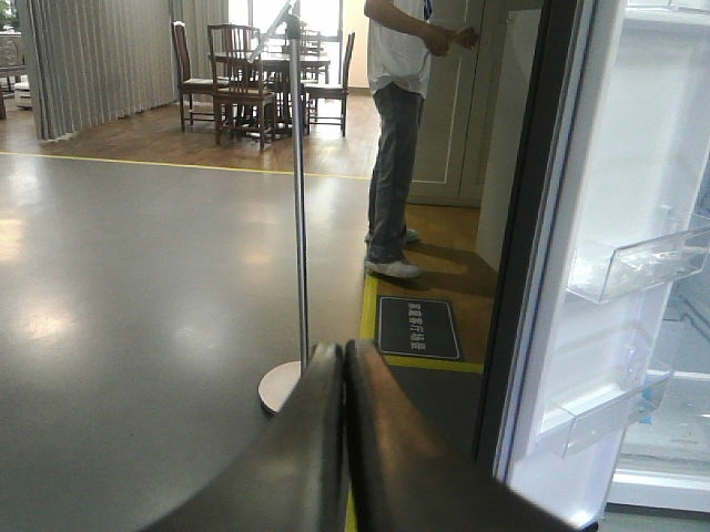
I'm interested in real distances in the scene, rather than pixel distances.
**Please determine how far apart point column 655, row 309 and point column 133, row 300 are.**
Around 182 centimeters.

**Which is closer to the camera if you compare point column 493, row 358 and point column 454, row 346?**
The nearer one is point column 493, row 358.

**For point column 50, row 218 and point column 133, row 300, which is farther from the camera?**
Point column 50, row 218, I'd say.

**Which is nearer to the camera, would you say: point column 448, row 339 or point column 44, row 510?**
Point column 44, row 510 is closer to the camera.

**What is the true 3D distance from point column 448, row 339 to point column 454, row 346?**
approx 5 centimeters

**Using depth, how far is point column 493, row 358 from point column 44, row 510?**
About 105 centimeters, straight-line.

